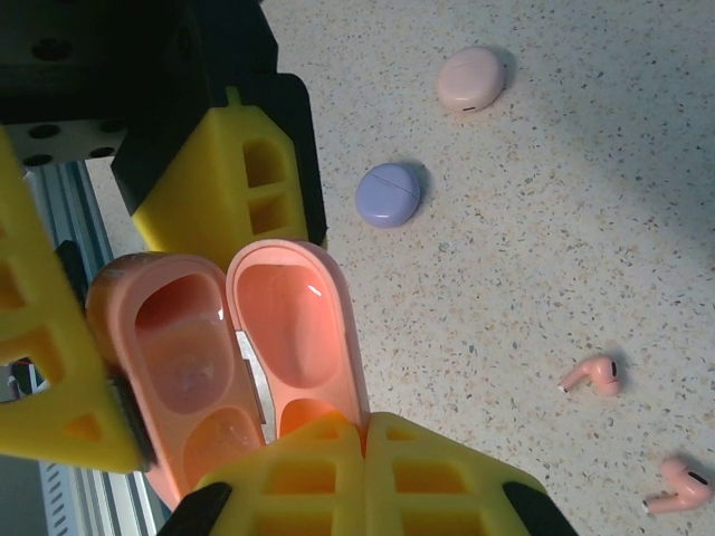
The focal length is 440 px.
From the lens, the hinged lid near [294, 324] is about 3 inches away.
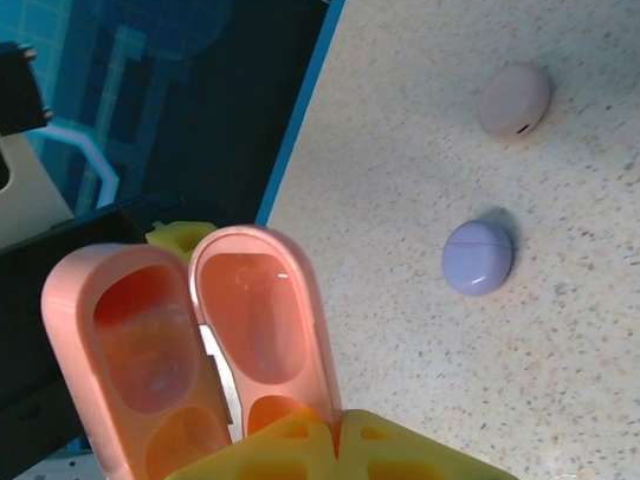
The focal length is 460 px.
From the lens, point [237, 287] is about 4 inches away.
